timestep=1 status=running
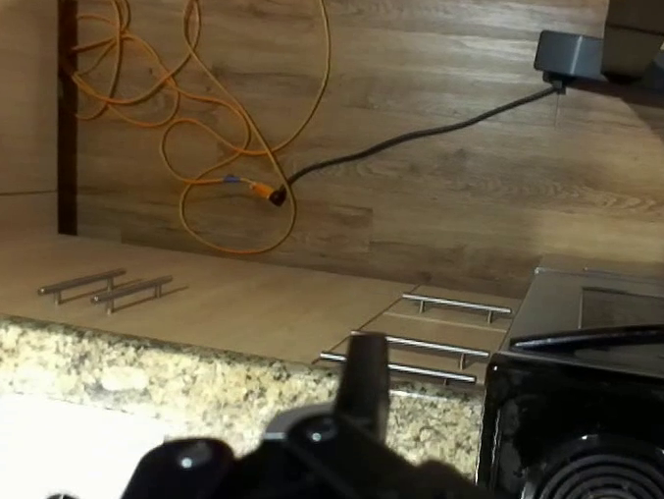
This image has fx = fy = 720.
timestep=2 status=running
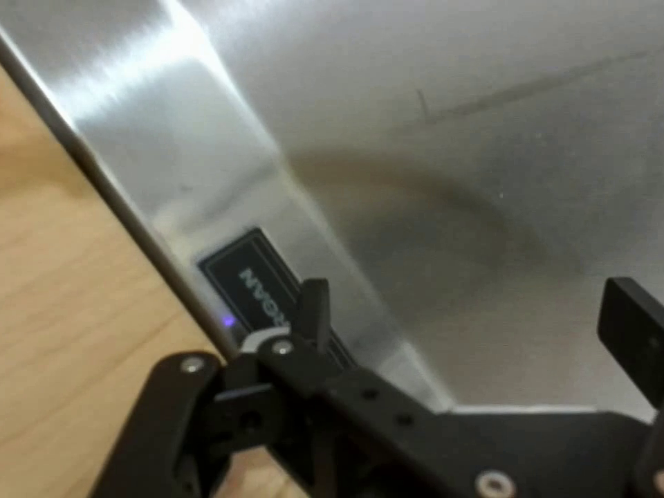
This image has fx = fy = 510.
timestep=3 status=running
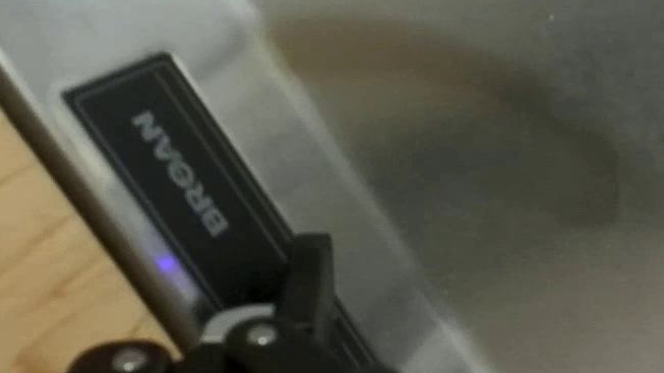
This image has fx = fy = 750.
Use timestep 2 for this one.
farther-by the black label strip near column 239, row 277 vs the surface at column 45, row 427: 0.05 metres
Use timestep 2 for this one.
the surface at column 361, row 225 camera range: 0.20 metres
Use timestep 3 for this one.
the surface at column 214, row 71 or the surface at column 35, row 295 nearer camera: The surface at column 35, row 295
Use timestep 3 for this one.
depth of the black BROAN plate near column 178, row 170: 0.16 metres
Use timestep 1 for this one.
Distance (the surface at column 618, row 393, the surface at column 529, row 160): 1.06 metres
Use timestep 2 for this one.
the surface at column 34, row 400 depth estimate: 0.12 metres
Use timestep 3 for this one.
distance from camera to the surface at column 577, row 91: 0.18 metres
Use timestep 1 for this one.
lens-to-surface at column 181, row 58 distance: 1.93 metres
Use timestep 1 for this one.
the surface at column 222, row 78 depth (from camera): 1.89 metres
